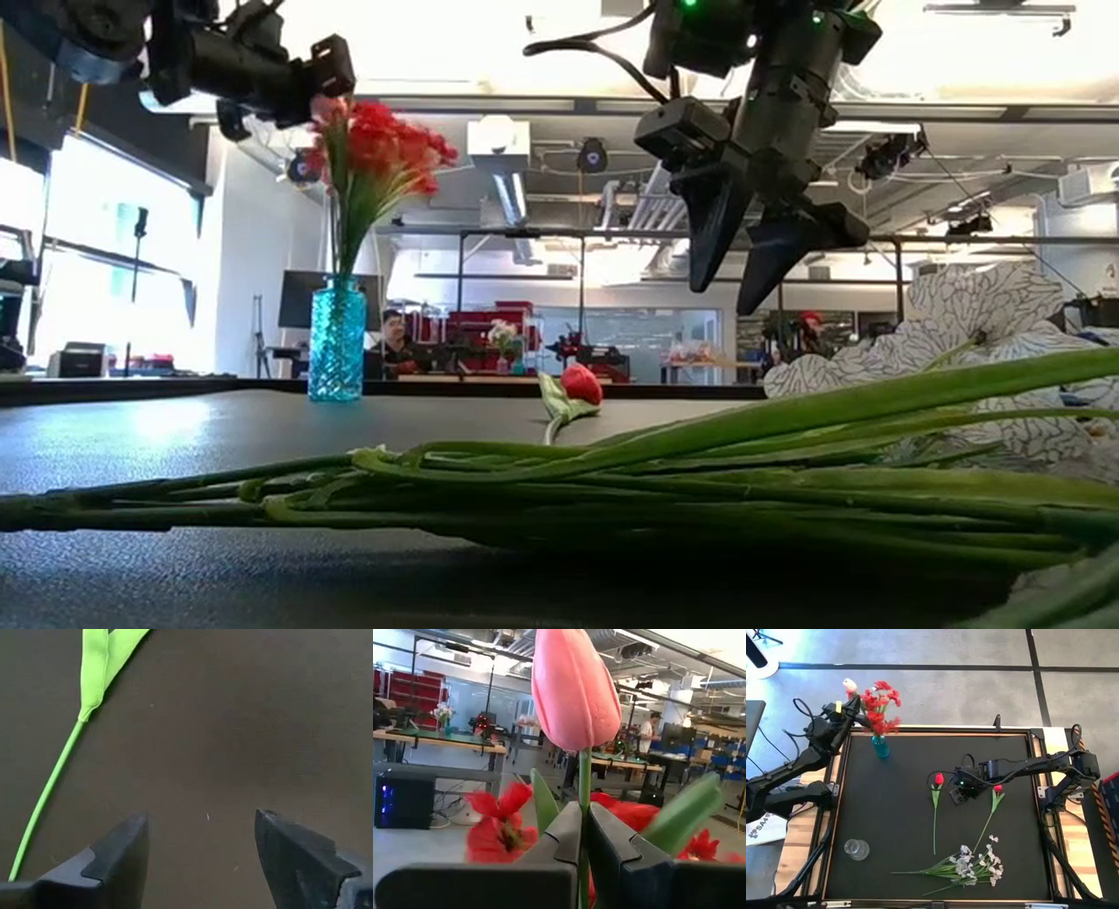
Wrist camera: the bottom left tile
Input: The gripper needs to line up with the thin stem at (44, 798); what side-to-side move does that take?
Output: left: 12 centimeters
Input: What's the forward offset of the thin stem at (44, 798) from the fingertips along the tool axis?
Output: 11 centimeters
